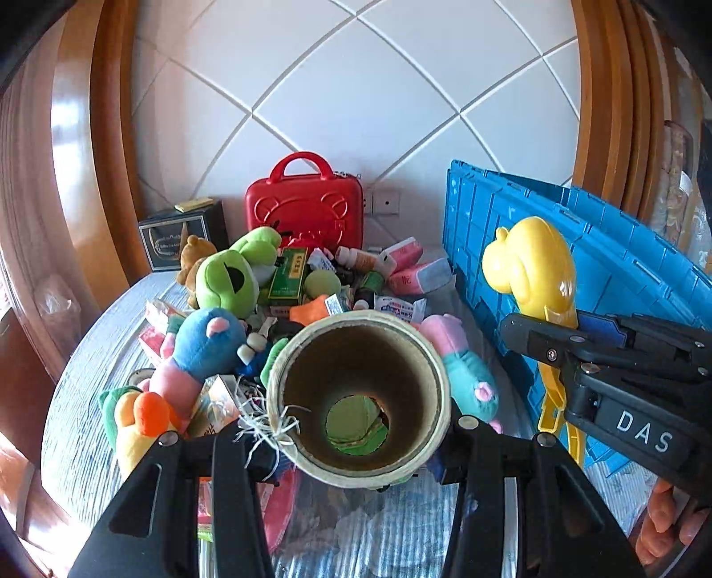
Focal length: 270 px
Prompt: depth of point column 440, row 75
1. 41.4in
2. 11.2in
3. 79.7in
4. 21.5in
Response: 4.

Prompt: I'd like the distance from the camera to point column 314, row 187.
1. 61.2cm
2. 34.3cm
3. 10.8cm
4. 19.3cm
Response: 1.

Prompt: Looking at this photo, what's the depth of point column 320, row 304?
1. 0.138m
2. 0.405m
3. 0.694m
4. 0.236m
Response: 2.

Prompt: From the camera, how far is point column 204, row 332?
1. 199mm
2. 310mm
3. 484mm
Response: 2.

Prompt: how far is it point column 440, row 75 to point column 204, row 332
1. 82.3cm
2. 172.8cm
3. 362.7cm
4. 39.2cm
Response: 1.

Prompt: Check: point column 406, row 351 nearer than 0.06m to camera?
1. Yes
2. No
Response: 2.

